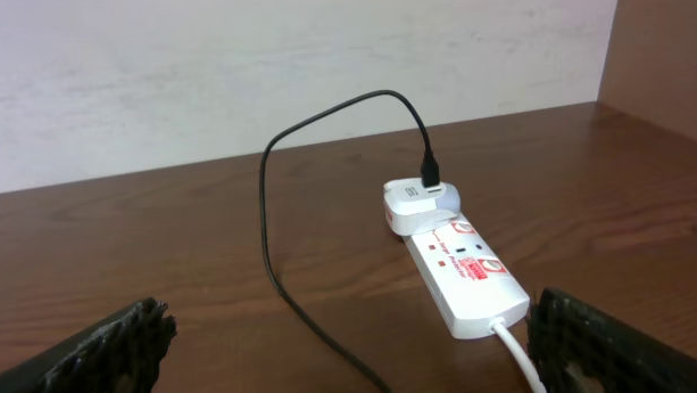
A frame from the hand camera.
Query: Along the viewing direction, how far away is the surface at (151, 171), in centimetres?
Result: approx. 57.8 centimetres
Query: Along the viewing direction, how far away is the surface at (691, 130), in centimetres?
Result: approx. 52.2 centimetres
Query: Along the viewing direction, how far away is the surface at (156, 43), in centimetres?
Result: approx. 49.6 centimetres
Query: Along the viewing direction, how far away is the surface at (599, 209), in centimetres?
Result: approx. 40.0 centimetres
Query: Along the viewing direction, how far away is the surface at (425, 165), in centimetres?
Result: approx. 35.8 centimetres
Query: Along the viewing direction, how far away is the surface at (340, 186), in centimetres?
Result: approx. 48.6 centimetres
